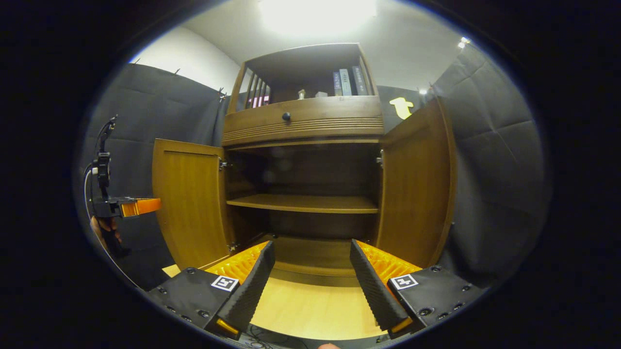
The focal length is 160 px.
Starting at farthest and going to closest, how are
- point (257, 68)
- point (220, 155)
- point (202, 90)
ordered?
point (202, 90), point (257, 68), point (220, 155)

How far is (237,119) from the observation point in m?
0.517

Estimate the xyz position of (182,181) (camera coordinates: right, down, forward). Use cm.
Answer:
(-38.3, 1.1, 34.3)

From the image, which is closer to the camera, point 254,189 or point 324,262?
point 324,262

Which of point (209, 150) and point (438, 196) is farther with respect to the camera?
point (209, 150)

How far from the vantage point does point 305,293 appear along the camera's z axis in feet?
1.439

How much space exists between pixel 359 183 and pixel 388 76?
118.3cm

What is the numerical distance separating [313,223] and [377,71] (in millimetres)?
1532

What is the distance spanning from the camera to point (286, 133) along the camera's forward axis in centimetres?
46.8

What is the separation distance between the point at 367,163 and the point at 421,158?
617 millimetres

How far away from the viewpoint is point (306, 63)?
0.618 meters

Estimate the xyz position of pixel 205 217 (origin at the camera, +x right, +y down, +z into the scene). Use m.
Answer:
(-0.366, 0.154, 0.434)

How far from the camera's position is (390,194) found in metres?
0.337

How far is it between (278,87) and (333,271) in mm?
1239

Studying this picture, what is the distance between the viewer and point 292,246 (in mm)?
732

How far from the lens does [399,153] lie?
0.275 metres

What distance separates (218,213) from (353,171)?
685 millimetres

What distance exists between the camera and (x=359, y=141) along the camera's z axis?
422 mm

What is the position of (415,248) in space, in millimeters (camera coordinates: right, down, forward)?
(161, 124, 179)

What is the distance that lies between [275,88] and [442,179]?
113.3 cm

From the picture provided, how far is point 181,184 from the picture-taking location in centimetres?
33.9

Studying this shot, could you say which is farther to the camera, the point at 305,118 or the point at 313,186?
the point at 313,186

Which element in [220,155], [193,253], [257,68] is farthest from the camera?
[257,68]
